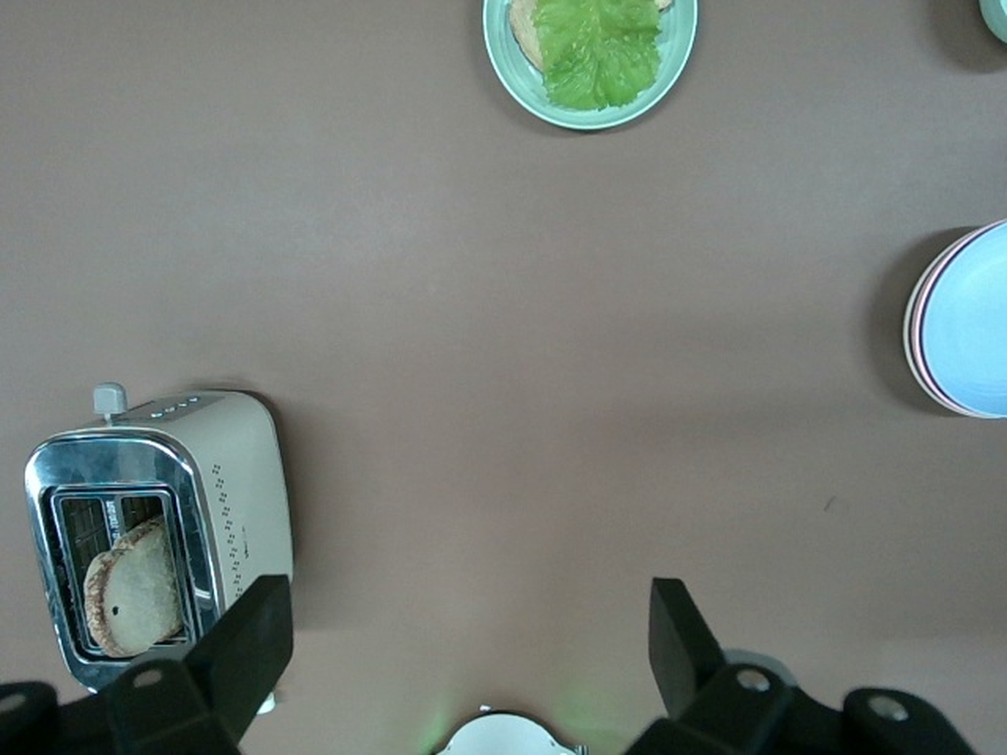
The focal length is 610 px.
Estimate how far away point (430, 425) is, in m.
0.66
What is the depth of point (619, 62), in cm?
56.8
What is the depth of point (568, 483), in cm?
67.3
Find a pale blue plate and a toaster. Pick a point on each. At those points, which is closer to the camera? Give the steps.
Pale blue plate: at (963, 329), depth ≈ 60.6 cm
Toaster: at (191, 460), depth ≈ 50.6 cm
Compare the depths: 50.6 < 60.6
Closer to the camera: toaster
